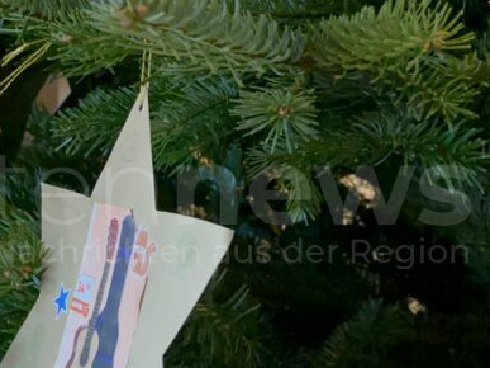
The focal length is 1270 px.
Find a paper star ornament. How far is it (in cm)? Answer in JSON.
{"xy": [105, 334], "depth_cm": 70.4}
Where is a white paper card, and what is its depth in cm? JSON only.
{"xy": [95, 336], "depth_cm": 71.1}
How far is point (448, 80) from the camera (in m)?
0.61
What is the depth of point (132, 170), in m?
0.70
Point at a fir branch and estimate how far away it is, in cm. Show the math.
Location: (190, 29)
Edge pixels: (89, 8), (296, 52)
Span in the image = sqrt((296 - 89)^2 + (52 - 8)^2) = 212 px
Real span: about 9.9 cm
Depth = focal length * real span / span in the image = 1270 * 9.9 / 212 = 59.3 cm
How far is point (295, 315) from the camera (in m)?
0.92
